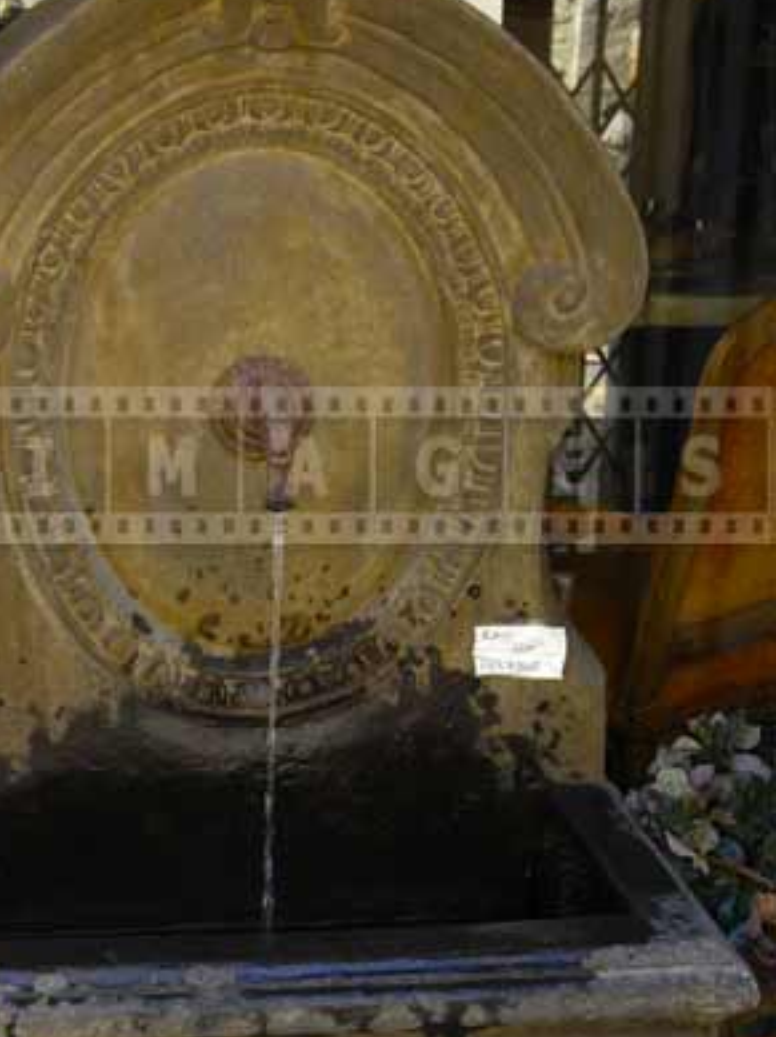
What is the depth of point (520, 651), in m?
2.288
